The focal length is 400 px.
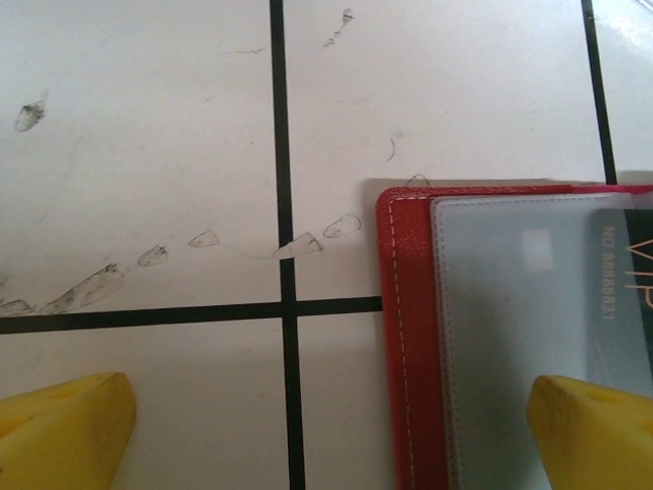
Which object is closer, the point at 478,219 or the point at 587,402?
the point at 587,402

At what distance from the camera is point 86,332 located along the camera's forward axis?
0.314ft

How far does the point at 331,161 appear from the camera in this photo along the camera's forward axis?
110 mm

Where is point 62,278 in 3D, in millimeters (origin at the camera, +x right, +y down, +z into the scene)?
(-63, 7, 96)

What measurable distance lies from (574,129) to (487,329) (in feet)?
0.23

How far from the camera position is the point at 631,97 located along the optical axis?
0.13 meters

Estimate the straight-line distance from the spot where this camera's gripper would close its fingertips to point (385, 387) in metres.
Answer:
0.02

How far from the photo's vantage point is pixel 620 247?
10.9 centimetres

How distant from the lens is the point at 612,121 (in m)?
0.12

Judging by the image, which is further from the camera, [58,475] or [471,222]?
[471,222]

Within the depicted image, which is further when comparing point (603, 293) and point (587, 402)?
point (603, 293)

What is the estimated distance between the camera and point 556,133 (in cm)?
12.1

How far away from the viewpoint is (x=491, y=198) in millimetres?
106

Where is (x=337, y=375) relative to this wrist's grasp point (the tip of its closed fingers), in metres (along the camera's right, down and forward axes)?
(0.002, -0.002, 0.009)

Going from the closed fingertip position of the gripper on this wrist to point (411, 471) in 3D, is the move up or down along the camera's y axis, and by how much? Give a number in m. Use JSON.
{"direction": "down", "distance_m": 0.021}

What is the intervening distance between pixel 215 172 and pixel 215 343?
0.143 ft

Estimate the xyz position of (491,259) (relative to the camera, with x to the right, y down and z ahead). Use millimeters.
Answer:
(43, 3, 104)

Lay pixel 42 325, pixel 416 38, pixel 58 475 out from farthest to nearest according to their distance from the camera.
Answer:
pixel 416 38
pixel 42 325
pixel 58 475

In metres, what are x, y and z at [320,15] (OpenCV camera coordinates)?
(-0.001, -0.066, 0.115)

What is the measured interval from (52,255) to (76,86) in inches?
1.72

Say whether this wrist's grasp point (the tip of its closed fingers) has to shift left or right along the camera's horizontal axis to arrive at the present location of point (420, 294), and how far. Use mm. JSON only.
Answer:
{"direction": "right", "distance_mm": 23}

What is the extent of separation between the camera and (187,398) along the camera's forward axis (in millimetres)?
97

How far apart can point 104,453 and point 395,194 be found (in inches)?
3.50

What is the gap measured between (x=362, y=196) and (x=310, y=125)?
0.02 m

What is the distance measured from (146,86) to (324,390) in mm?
91

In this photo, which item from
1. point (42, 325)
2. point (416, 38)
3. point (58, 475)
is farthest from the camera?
point (416, 38)

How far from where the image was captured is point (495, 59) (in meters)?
0.12
